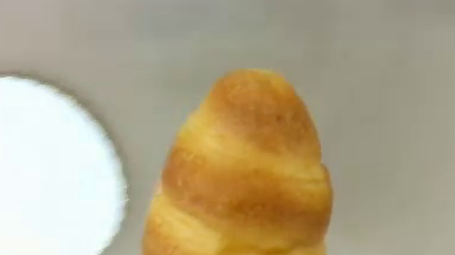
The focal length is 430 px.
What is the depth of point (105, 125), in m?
0.378
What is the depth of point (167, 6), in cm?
33.2
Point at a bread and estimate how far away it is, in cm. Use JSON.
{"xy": [239, 226], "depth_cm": 9.3}
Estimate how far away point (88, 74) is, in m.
0.358
